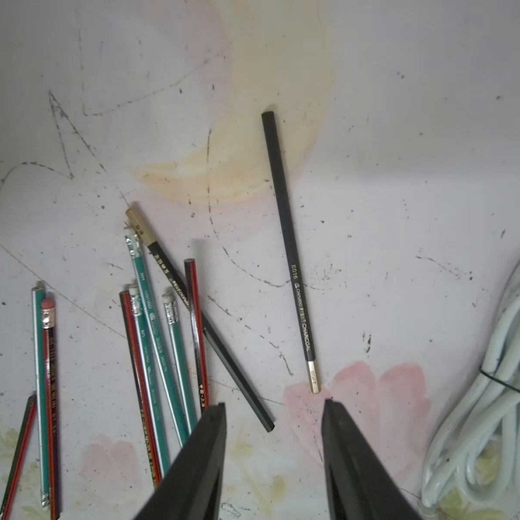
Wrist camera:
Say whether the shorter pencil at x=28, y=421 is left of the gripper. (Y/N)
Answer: Y.
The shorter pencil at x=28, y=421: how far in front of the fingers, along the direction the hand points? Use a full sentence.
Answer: Projected onto the approach axis, the distance from the fingertips to the shorter pencil at x=28, y=421 comes to 0.087 m.
